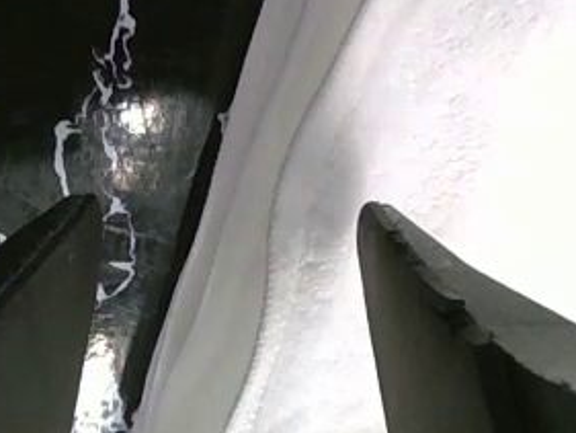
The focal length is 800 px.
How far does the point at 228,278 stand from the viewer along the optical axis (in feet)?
0.557

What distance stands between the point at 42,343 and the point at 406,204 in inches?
3.28

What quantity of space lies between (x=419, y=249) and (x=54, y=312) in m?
0.053

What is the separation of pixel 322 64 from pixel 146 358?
0.091 m

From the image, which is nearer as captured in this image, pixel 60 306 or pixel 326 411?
pixel 60 306

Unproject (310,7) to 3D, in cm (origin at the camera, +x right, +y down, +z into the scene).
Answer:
(0.4, -3.8, 14.3)

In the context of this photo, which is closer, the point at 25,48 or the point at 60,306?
the point at 60,306

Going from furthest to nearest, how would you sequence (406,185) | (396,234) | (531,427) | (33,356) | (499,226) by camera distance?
(499,226) > (406,185) > (396,234) > (33,356) > (531,427)

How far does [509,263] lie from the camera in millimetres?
193

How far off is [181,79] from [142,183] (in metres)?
0.025

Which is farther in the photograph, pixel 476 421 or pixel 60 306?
pixel 60 306

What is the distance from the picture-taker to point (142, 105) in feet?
0.520

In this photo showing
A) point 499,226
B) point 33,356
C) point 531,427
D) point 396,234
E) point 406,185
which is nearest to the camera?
point 531,427

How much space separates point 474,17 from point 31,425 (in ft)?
0.329

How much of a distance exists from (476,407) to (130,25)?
0.098 m

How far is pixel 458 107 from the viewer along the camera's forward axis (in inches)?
6.19

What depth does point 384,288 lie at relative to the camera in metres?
0.132

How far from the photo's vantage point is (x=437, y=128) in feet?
0.520

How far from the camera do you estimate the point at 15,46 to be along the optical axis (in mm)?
144

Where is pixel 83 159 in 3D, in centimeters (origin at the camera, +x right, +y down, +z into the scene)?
(-4.2, -1.2, 16.1)

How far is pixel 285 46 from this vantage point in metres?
0.150

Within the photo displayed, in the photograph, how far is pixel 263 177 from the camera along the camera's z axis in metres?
0.156

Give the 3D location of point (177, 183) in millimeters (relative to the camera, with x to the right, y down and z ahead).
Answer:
(-24, -7, 171)
